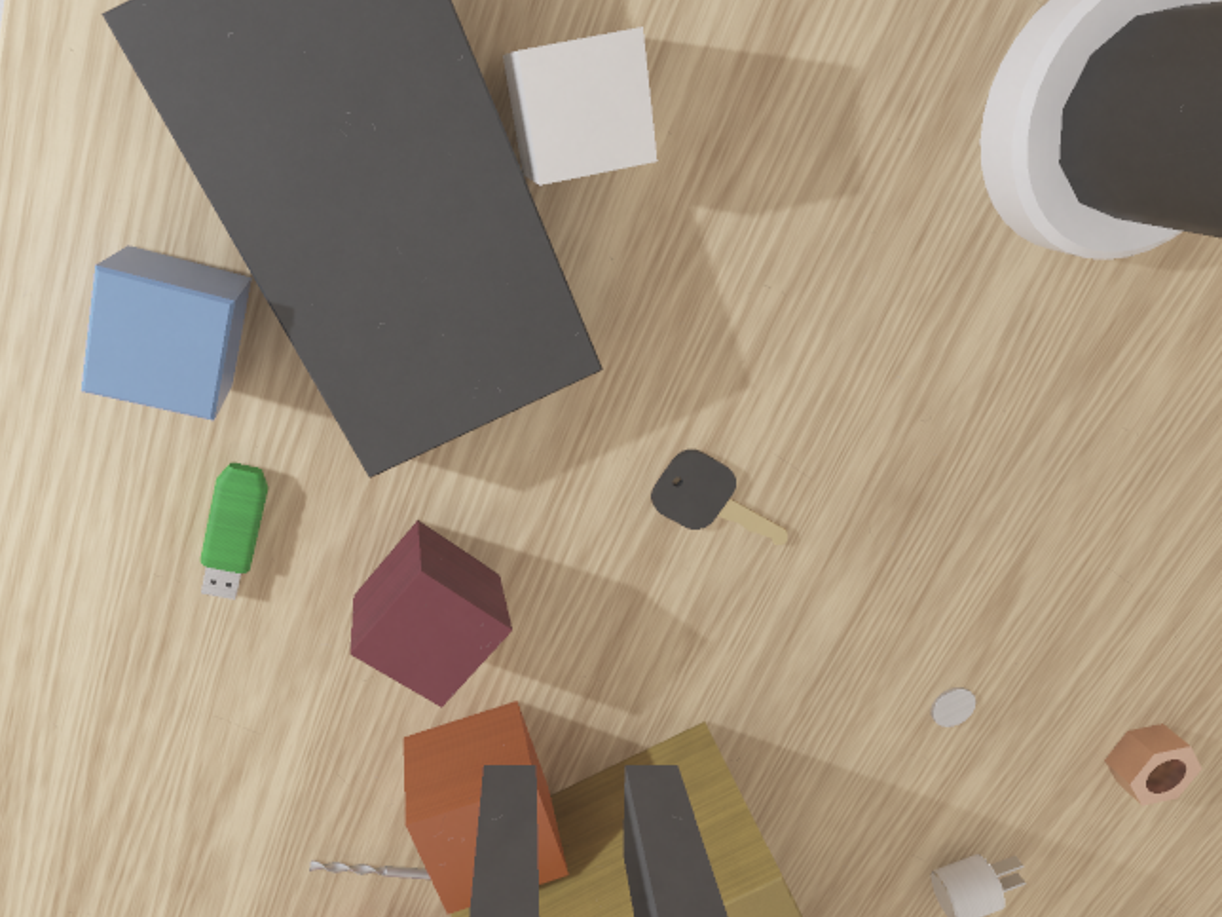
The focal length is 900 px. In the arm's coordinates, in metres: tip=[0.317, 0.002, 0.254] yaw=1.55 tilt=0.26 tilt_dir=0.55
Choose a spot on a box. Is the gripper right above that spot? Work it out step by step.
Box: at (367, 202)
Where the gripper would land: (486, 463)
Offset right in the picture ≈ -0.035 m
Offset up in the picture ≈ 0.092 m
Picture right, in the arm's axes = (cos(yaw), sin(yaw)) = (cos(1.55), sin(1.55)) = (0.021, 1.000)
Picture up, in the arm's axes = (-sin(yaw), cos(yaw)) = (-1.000, 0.021)
Move = offset right × picture right + offset up × picture up = -0.035 × (0.021, 1.000) + 0.092 × (-1.000, 0.021) = (-0.093, -0.033) m
New position = tip + move = (0.317, 0.002) + (-0.093, -0.033) = (0.224, -0.031) m
Length of the move = √((-0.093)² + (-0.033)²) = 0.099 m
Lined up (within 0.02 m)? 0.099 ≥ 0.02, so no
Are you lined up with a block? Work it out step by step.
Block: at (429, 616)
Where the gripper would land: (486, 463)
Offset right in the picture ≈ -0.023 m
Offset up in the picture ≈ -0.037 m
Picture right, in the arm's axes = (cos(yaw), sin(yaw)) = (cos(1.55), sin(1.55)) = (0.021, 1.000)
Picture up, in the arm's axes = (-sin(yaw), cos(yaw)) = (-1.000, 0.021)
Move = offset right × picture right + offset up × picture up = -0.023 × (0.021, 1.000) + (-0.037) × (-1.000, 0.021) = (0.037, -0.024) m
New position = tip + move = (0.317, 0.002) + (0.037, -0.024) = (0.354, -0.022) m
Length of the move = √(0.037² + (-0.024)²) = 0.044 m
Lined up (within 0.02 m)? 0.044 ≥ 0.02, so no
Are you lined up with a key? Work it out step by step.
Key: at (706, 496)
Where the gripper would land: (486, 463)
Offset right in the picture ≈ 0.082 m
Offset up in the picture ≈ -0.016 m
Picture right, in the arm's axes = (cos(yaw), sin(yaw)) = (cos(1.55), sin(1.55)) = (0.021, 1.000)
Picture up, in the arm's axes = (-sin(yaw), cos(yaw)) = (-1.000, 0.021)
Move = offset right × picture right + offset up × picture up = 0.082 × (0.021, 1.000) + (-0.016) × (-1.000, 0.021) = (0.018, 0.082) m
New position = tip + move = (0.317, 0.002) + (0.018, 0.082) = (0.335, 0.084) m
Length of the move = √(0.018² + 0.082²) = 0.084 m
Lined up (within 0.02 m)? 0.084 ≥ 0.02, so no
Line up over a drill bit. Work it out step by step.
Drill bit: at (372, 870)
Where the gripper would land: (486, 463)
Offset right in the picture ≈ -0.052 m
Offset up in the picture ≈ -0.186 m
Picture right, in the arm's axes = (cos(yaw), sin(yaw)) = (cos(1.55), sin(1.55)) = (0.021, 1.000)
Picture up, in the arm's axes = (-sin(yaw), cos(yaw)) = (-1.000, 0.021)
Move = offset right × picture right + offset up × picture up = -0.052 × (0.021, 1.000) + (-0.186) × (-1.000, 0.021) = (0.185, -0.056) m
New position = tip + move = (0.317, 0.002) + (0.185, -0.056) = (0.502, -0.054) m
Length of the move = √(0.185² + (-0.056)²) = 0.193 m
Lined up to begin with (within 0.02 m)? 0.193 ≥ 0.02, so no
